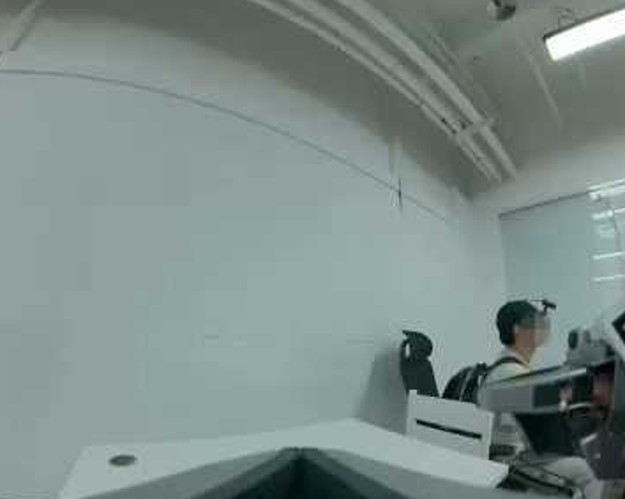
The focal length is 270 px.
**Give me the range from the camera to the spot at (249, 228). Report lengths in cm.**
~119.1 cm

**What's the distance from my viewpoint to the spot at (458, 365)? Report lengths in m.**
~2.004 m

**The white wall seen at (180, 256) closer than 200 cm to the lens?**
yes

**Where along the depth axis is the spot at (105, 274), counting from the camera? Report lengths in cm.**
~78.8 cm

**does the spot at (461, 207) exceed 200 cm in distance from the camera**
yes

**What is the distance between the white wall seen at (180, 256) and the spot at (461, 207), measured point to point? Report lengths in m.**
~2.885 m

